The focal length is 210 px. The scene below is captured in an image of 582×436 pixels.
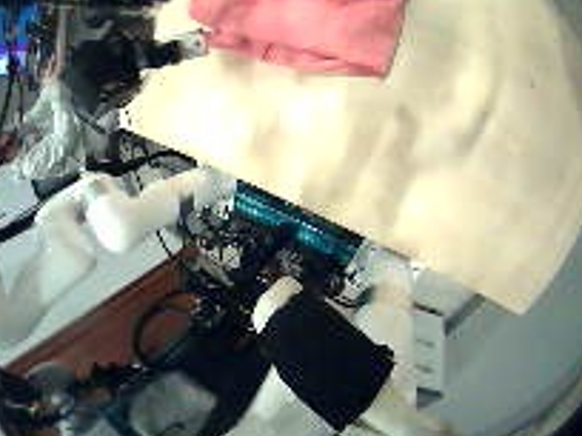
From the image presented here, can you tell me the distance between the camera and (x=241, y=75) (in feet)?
1.132

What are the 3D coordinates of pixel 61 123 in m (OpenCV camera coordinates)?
(-1.228, -0.495, 0.671)

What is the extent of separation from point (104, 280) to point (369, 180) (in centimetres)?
179.8

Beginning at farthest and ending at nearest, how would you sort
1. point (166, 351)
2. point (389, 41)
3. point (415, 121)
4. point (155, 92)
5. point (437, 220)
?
point (166, 351) > point (155, 92) > point (437, 220) > point (415, 121) > point (389, 41)

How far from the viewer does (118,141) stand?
3.649ft

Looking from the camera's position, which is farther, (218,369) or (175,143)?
(218,369)

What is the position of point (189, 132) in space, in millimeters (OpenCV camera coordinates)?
(-238, -205, 450)

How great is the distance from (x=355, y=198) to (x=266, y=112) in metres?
0.220

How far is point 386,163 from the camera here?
0.327 m

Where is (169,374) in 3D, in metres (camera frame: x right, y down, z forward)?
(-0.325, 0.472, 0.483)

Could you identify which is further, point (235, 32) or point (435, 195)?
point (435, 195)

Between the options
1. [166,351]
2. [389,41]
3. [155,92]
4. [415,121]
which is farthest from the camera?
[166,351]

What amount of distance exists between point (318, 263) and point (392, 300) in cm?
24.3

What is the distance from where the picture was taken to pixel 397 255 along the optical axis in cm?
38.5

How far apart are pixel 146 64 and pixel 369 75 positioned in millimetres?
291

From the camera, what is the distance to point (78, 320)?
899 mm

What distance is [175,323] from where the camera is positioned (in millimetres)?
1446

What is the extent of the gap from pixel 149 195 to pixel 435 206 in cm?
49.8

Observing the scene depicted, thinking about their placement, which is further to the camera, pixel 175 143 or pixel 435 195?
pixel 175 143

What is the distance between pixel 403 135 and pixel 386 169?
0.195ft

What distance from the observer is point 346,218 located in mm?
393

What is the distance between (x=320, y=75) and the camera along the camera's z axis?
30.1 cm

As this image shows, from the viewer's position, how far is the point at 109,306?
110.4cm
